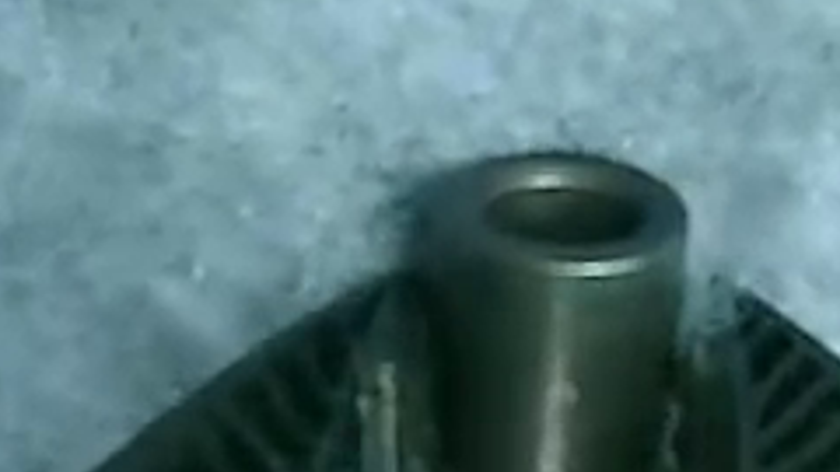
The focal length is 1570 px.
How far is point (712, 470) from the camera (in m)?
0.108
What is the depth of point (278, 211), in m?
0.118
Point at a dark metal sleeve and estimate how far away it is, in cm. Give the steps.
Location: (551, 417)
Opposite edges: (435, 417), (670, 417)
Size in the image = 670 - 435 = 235 px
True size ~ 1.7 cm
Distance from the camera = focal length * true size / size in the image = 1570 * 1.7 / 235 = 11.4 cm
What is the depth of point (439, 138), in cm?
11.5
